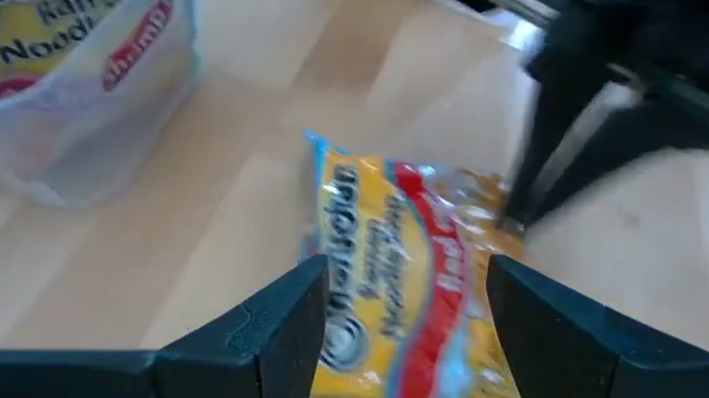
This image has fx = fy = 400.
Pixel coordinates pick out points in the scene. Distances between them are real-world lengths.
Input: What's the distance between point <426, 159> and point <204, 229>? Answer in a sentence.
Output: Measured point to point, point <426, 159> and point <204, 229> are 13.1cm apart.
Input: Let me know the depth of point <582, 17>. Answer in a sentence.
Output: From the lens, point <582, 17> is about 14.4cm away.
Input: Is point <469, 263> more in the foreground than point <26, 32>?
Output: no
Input: What's the range from the camera to point <204, 229>? Answer in a sentence.
Output: The depth at point <204, 229> is 19.9cm.
Input: Estimate the distance between the camera and point <426, 159>. Answer in a sentence.
Output: Point <426, 159> appears at a camera distance of 24.1cm.
Input: Give me the depth of point <469, 357>. Answer in a sentence.
Output: Point <469, 357> lies at roughly 16.2cm from the camera.
Input: What's the distance between point <26, 32> and point <469, 357>? Answer in a sentence.
Output: The direct distance between point <26, 32> and point <469, 357> works out to 19.6cm.
